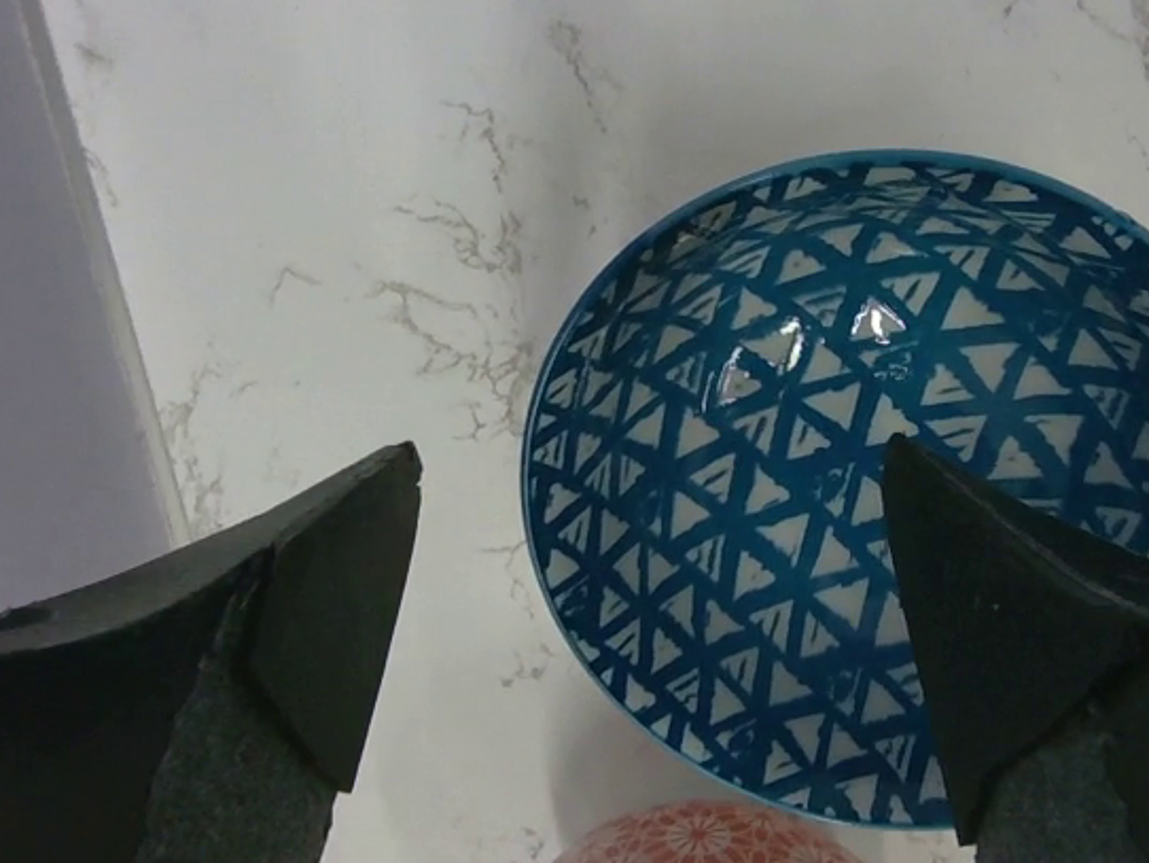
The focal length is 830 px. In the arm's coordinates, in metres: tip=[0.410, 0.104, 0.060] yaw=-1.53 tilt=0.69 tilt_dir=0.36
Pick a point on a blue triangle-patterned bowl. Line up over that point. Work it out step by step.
Blue triangle-patterned bowl: at (842, 302)
Where the gripper would land: (681, 419)
Gap right in the image ≈ 0.032 m
Gap up in the image ≈ 0.025 m
Image right, in the arm's axes = (cos(yaw), sin(yaw)) = (cos(-1.53), sin(-1.53)) = (0.041, -0.999)
Image up, in the arm's axes = (-sin(yaw), cos(yaw)) = (0.999, 0.041)
Move = gap right * image right + gap up * image up = 0.032 * (0.041, -0.999) + 0.025 * (0.999, 0.041) = (0.026, -0.031) m
Target = tip + move = (0.410, 0.104) + (0.026, -0.031) = (0.436, 0.073) m
Distance to move = sqrt(0.026^2 + (-0.031)^2) = 0.040 m
Lined up before moving (within 0.02 m)? 0.040 >= 0.02, so no
